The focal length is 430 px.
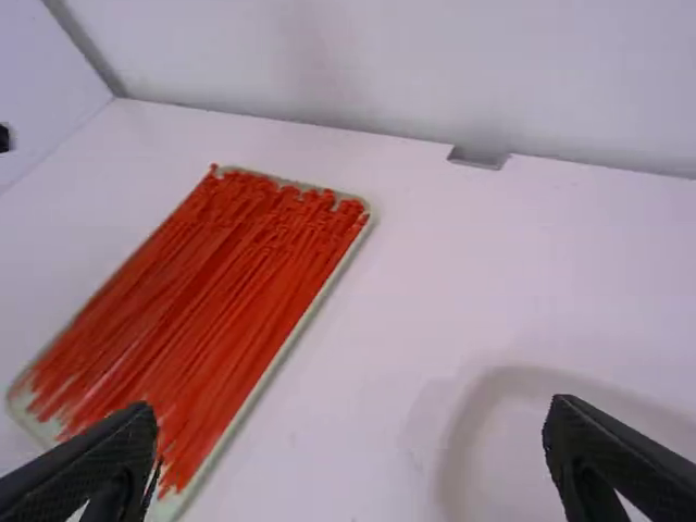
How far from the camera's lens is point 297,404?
0.365 metres

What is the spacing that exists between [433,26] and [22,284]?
0.598 meters

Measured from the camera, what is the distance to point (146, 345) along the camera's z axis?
435 mm

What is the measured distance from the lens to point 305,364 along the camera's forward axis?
38.5cm

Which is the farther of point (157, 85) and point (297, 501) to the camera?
point (157, 85)

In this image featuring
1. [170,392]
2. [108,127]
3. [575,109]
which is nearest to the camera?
[170,392]

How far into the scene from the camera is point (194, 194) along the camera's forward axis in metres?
0.567

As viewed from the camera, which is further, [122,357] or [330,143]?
[330,143]

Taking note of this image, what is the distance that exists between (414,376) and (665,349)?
0.189m

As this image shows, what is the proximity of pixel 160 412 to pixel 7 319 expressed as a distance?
29.4 cm

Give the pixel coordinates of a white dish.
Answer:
(494, 371)

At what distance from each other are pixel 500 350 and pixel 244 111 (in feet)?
1.892

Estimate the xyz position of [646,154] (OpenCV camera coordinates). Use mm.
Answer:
(301, -113, 427)

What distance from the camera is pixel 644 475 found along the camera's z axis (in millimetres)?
64

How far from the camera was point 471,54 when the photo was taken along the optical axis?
0.444 metres

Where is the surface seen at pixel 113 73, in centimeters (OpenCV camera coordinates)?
(-46.8, -38.2, 83.8)

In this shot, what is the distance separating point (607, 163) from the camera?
17.92 inches

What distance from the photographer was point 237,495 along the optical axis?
1.086ft
